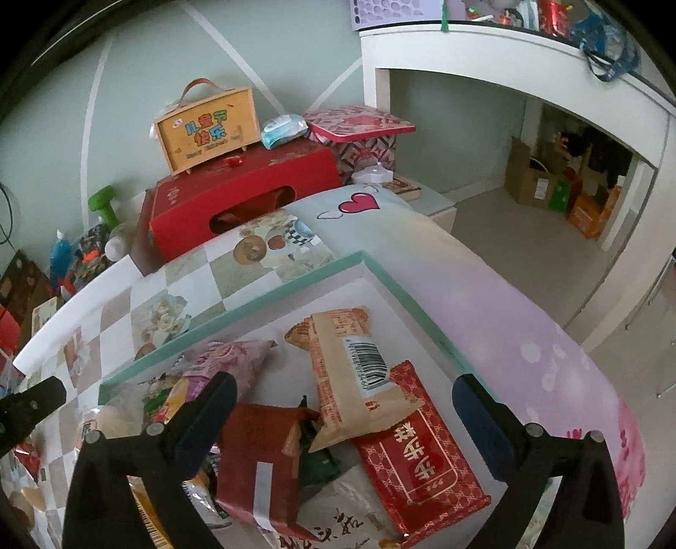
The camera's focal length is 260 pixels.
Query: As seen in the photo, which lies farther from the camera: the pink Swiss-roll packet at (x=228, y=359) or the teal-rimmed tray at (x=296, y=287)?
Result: The teal-rimmed tray is more distant.
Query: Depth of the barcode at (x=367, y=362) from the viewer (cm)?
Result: Looks like 13.7 cm.
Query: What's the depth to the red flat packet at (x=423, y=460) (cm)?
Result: 12.4 cm or so.
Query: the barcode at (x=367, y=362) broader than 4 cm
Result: No.
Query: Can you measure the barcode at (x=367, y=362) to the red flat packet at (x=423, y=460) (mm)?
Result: roughly 69 mm
